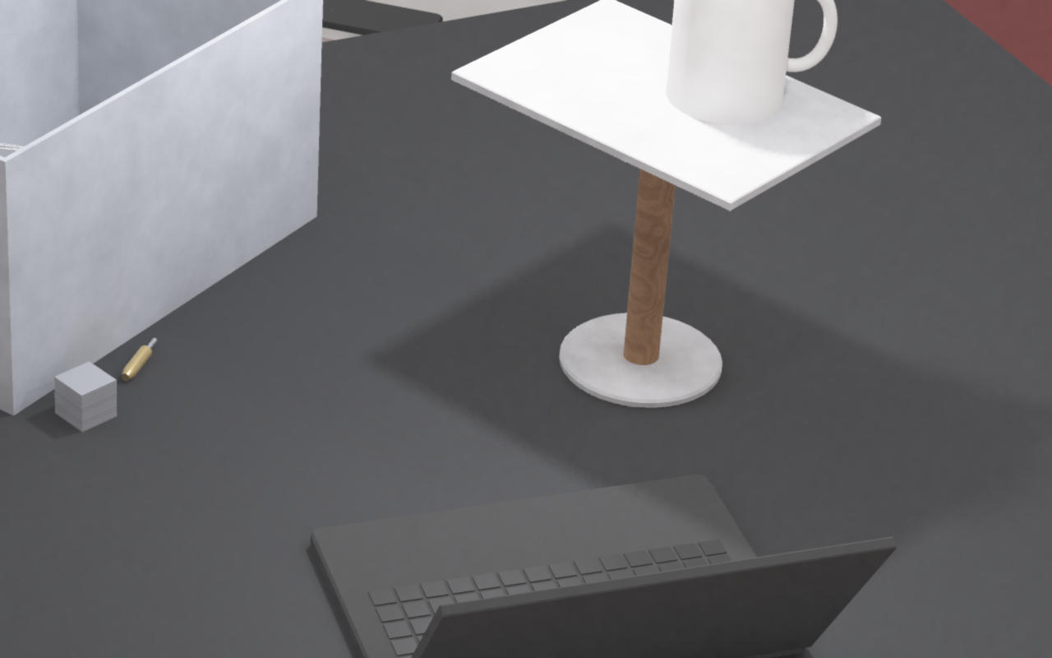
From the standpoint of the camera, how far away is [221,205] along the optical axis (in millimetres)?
2558

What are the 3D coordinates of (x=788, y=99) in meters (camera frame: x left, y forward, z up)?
(-0.197, 2.400, 0.172)

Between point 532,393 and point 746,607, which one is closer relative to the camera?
point 746,607

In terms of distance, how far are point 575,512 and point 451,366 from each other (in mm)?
224

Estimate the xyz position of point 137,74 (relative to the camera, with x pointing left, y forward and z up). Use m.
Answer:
(0.331, 2.731, 0.217)

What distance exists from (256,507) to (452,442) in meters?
0.170

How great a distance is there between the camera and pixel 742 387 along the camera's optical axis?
8.225 ft

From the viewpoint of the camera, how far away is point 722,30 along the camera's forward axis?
2.322 m

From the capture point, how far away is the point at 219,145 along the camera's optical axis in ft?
8.284

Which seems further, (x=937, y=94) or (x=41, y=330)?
(x=937, y=94)

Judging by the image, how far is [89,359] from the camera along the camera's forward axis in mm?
2475

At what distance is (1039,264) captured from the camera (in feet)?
8.833

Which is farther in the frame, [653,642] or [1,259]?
[1,259]

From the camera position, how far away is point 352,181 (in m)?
2.741

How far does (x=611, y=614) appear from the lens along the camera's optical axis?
2.047m

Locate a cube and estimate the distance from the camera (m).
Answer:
(85, 396), 2.389 m

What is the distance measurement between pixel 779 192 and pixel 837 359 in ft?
0.862

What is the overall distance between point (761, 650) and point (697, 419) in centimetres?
30.4
